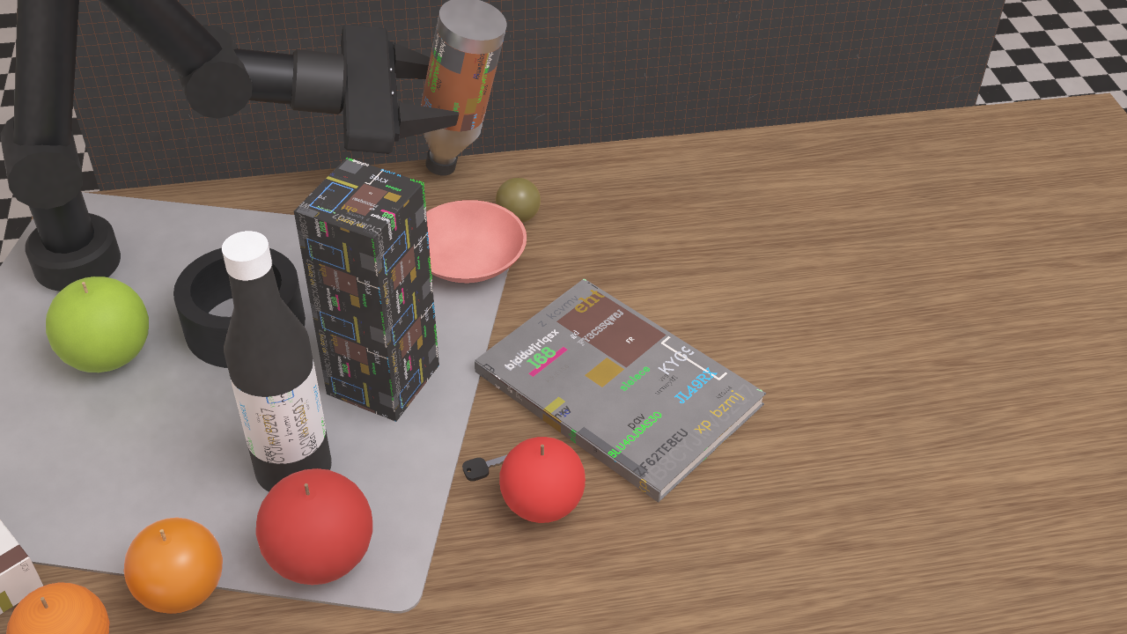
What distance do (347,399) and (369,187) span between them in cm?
20.0

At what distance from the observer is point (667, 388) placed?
1053 mm

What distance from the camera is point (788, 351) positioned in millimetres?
1107

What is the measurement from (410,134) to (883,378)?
1.550ft

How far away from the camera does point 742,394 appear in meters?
1.049

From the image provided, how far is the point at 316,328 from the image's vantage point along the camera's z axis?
3.299 feet

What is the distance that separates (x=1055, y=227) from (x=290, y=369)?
0.749 metres

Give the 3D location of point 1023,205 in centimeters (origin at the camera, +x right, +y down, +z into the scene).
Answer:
(44.8, -10.9, 125.1)

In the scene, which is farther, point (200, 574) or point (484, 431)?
point (484, 431)

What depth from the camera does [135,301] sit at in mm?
1056

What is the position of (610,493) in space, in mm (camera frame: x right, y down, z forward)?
(37, 137, 997)

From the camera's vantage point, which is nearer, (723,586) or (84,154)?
(723,586)

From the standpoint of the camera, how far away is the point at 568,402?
1041 millimetres

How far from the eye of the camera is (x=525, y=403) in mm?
1052

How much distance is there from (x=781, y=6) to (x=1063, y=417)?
69.9cm

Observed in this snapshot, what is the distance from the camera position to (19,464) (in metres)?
1.008
